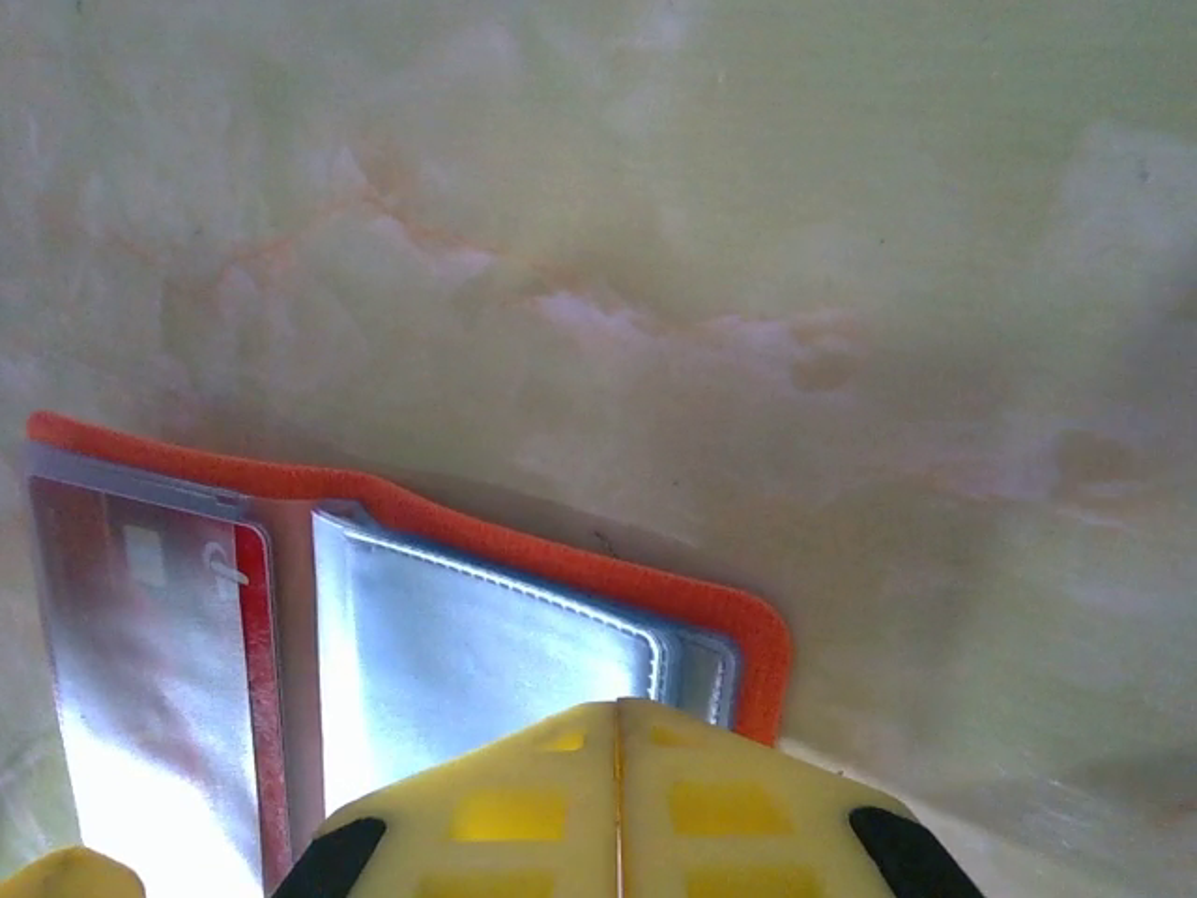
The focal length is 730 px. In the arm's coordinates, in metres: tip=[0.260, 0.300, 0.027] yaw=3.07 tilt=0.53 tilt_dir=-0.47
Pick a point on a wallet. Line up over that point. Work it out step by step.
Wallet: pixel (562, 543)
Going straight down, the gripper lands at: (662, 682)
Error right in the image ≈ -0.015 m
Error up in the image ≈ 0.019 m
Image right, in the arm's axes = (cos(yaw), sin(yaw)) = (cos(3.07), sin(3.07)) = (-0.997, 0.072)
Image up, in the arm's axes = (-sin(yaw), cos(yaw)) = (-0.072, -0.997)
Move = error right × image right + error up × image up = -0.015 × (-0.997, 0.072) + 0.019 × (-0.072, -0.997) = (0.014, -0.020) m
Goal = tip + move = (0.260, 0.300) + (0.014, -0.020) = (0.274, 0.280) m
Length of the move = √(0.014² + (-0.020)²) = 0.024 m
Lined up before the move (within 0.02 m)? 0.024 ≥ 0.02, so no
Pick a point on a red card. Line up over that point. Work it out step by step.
Red card: pixel (150, 637)
Going straight down, the gripper lands at: (662, 682)
Error right in the image ≈ -0.102 m
Error up in the image ≈ -0.009 m (measured in the arm's xy plane; from this camera angle, the point appears above the landing spot)
Image right, in the arm's axes = (cos(yaw), sin(yaw)) = (cos(3.07), sin(3.07)) = (-0.997, 0.072)
Image up, in the arm's axes = (-sin(yaw), cos(yaw)) = (-0.072, -0.997)
Move = error right × image right + error up × image up = -0.102 × (-0.997, 0.072) + (-0.009) × (-0.072, -0.997) = (0.102, 0.002) m
Goal = tip + move = (0.260, 0.300) + (0.102, 0.002) = (0.362, 0.302) m
Length of the move = √(0.102² + 0.002²) = 0.102 m
Lined up before the move (within 0.02 m)? 0.102 ≥ 0.02, so no
